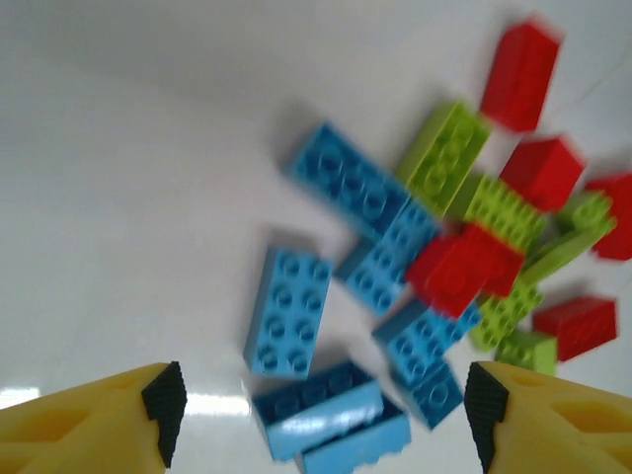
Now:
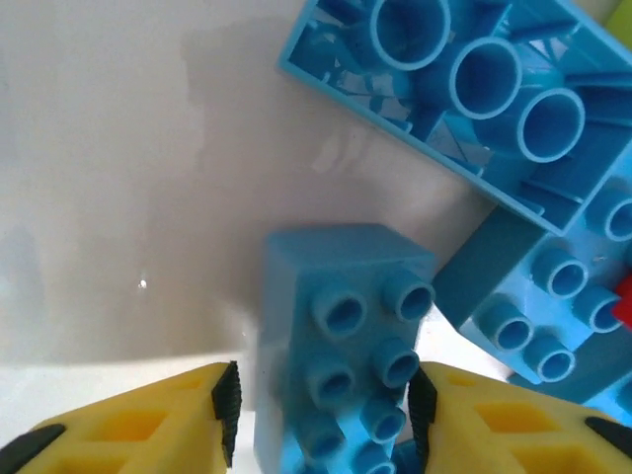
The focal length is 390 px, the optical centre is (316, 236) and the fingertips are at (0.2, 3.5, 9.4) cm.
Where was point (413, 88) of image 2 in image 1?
[330, 183]
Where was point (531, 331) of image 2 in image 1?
[374, 285]
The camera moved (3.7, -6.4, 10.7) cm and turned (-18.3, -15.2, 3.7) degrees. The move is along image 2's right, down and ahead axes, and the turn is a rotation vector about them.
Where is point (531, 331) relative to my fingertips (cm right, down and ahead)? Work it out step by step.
Match in image 1: (374, 285)
Lens distortion: small
With the camera's turn undone = (374, 285) rotated by (18.3, 15.2, -3.7) degrees = (488, 149)
Disparity in y = 149 - 331 = -182 px
Pixels from centre = 149 - 236 = -87 px
Depth = (focal length * move down - pixels from centre * move ahead) / disparity = (390 * (-6.4) - (-87) * 10.7) / (-182) = (-2496 - (-930.9)) / (-182) = -1565.1 / (-182) = 8.6 cm
Right of the camera = (x - centre x) * depth / focal length = (531 - 316) * 8.6 / 390 = 4.7 cm
Down from the camera = (y - centre y) * depth / focal length = (331 - 236) * 8.6 / 390 = 2.1 cm
Offset = (right, down, depth) - fingertips = (4.7, 2.1, 8.6) - (0.2, 3.5, 9.4) = (4.5, -1.4, -0.8) cm
Between the fingers? maybe
